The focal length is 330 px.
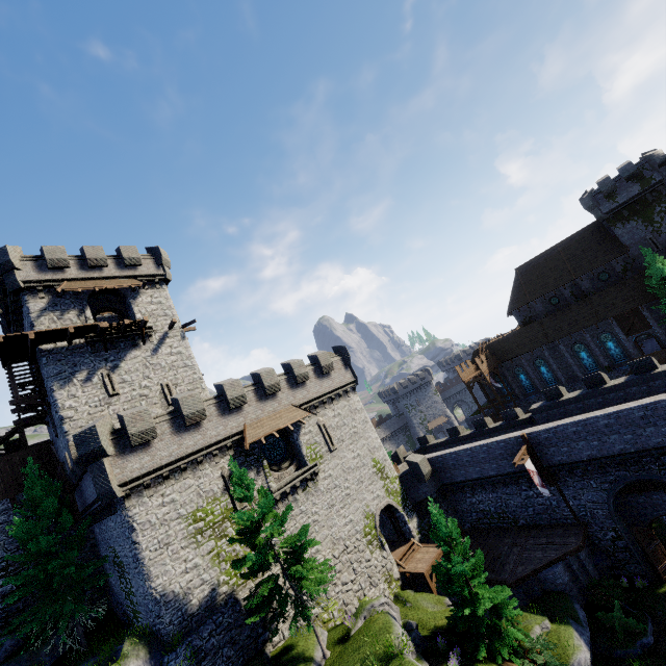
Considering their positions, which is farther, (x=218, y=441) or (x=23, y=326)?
(x=23, y=326)

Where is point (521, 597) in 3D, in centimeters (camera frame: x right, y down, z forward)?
(1242, 1742, 2191)

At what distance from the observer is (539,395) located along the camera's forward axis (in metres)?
46.4

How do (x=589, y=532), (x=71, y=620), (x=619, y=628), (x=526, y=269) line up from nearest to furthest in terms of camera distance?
1. (x=619, y=628)
2. (x=71, y=620)
3. (x=589, y=532)
4. (x=526, y=269)

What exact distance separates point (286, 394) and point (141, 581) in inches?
528

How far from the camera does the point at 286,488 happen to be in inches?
886

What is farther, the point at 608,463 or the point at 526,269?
the point at 526,269

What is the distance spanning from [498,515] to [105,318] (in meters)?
40.9

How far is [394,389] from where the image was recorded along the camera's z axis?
79000 mm

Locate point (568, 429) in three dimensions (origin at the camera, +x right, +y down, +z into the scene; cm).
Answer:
(1622, 663, 2292)

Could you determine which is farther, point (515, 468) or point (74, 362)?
point (515, 468)

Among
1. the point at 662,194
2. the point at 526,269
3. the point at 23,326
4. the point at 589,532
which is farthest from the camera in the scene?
the point at 526,269

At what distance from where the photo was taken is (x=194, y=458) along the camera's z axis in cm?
2006

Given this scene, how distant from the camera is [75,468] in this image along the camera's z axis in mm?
18781

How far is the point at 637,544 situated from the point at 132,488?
32.3 m

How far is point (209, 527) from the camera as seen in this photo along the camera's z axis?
1922cm

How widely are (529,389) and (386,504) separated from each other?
3166cm

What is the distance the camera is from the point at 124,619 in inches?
848

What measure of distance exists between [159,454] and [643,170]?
54838mm

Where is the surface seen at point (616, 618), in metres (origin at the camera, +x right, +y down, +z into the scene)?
(15.75, 15.87, 18.50)

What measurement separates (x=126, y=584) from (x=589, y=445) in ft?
99.5

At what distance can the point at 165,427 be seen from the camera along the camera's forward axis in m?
19.8

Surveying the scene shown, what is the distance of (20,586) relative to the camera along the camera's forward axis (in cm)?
2255
